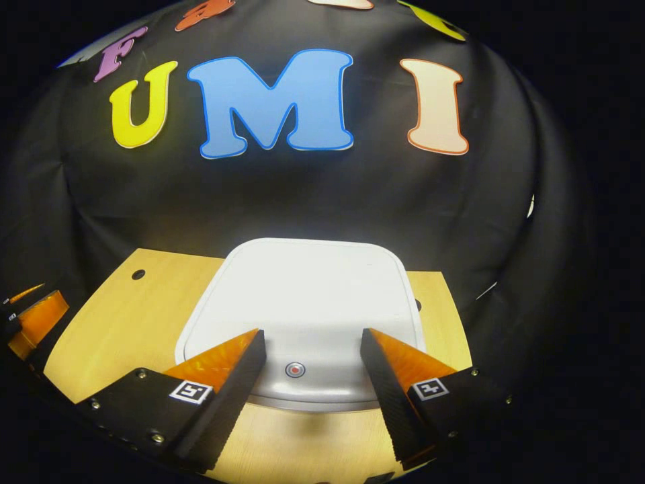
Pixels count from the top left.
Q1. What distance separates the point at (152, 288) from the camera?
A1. ~0.471 meters

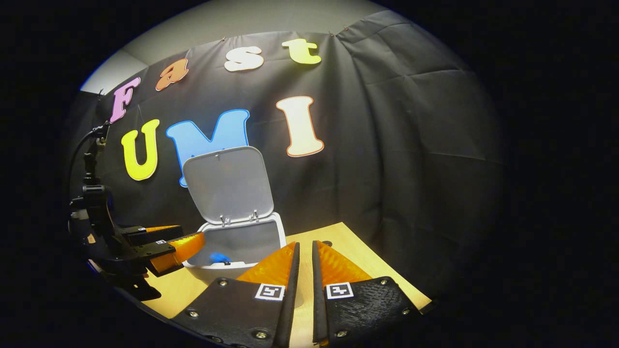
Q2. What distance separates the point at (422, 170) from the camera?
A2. ~0.529 meters

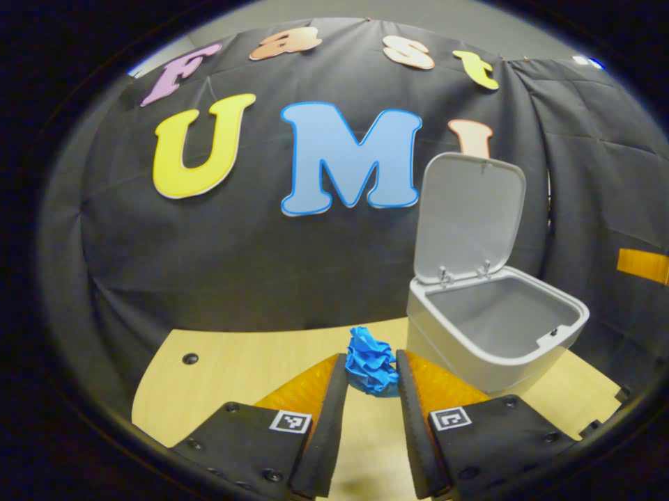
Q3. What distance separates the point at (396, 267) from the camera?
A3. ~0.641 meters

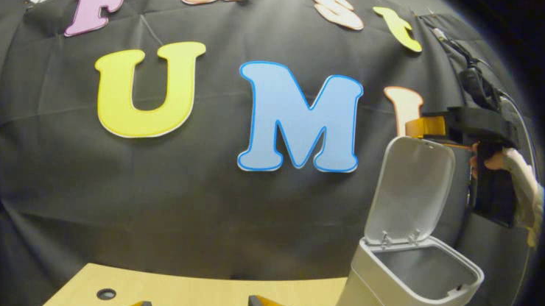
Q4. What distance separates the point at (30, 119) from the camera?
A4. ~0.435 meters

